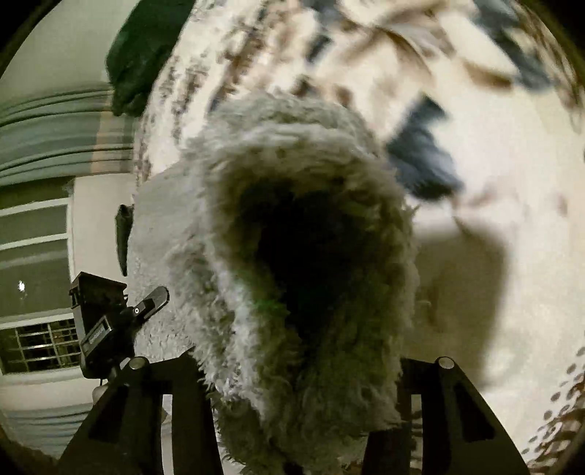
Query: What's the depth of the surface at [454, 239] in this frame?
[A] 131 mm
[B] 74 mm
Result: B
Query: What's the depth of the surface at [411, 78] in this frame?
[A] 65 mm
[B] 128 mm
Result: A
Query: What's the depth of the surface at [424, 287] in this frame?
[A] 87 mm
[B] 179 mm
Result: A
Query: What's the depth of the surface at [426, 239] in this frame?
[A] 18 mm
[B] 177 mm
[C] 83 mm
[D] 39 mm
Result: C
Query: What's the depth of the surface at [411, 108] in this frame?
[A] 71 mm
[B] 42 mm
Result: A
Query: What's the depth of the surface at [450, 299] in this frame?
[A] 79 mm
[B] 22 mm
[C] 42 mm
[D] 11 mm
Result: A
